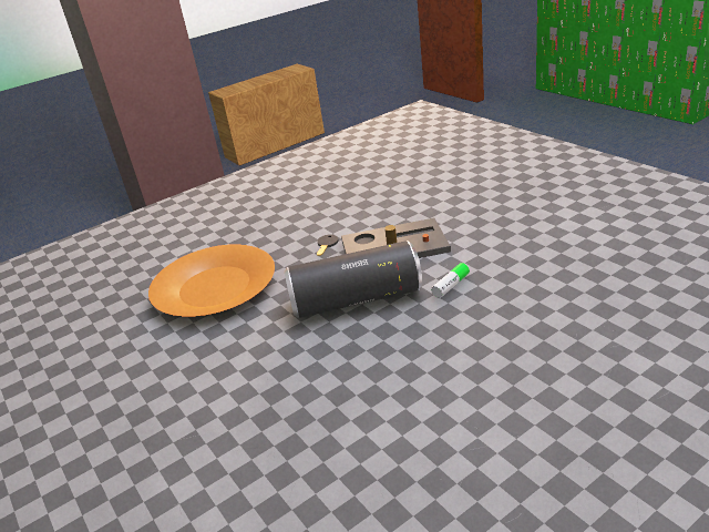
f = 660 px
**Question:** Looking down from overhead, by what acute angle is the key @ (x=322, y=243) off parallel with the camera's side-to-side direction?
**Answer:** 89 degrees

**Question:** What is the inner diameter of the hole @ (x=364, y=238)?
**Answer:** 25 mm

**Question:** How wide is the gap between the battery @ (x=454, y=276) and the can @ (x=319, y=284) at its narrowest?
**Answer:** 10 mm

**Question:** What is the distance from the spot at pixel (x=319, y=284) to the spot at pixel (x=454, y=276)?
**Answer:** 142 mm

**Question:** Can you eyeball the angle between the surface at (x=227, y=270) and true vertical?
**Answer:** 88 degrees

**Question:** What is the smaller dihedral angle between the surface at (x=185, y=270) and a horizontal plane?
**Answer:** 23 degrees

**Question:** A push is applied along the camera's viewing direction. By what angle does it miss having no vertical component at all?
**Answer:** 32 degrees

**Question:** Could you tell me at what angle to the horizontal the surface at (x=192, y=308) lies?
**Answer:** 19 degrees

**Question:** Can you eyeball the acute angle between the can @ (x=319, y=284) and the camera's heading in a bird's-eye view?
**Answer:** 83 degrees

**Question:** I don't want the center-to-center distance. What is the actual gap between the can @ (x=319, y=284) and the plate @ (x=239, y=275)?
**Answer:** 30 mm

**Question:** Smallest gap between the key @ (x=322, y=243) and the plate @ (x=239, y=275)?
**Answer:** 54 mm

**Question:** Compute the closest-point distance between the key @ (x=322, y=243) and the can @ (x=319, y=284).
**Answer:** 78 mm

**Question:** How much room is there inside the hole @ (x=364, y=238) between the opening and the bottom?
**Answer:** 6 mm

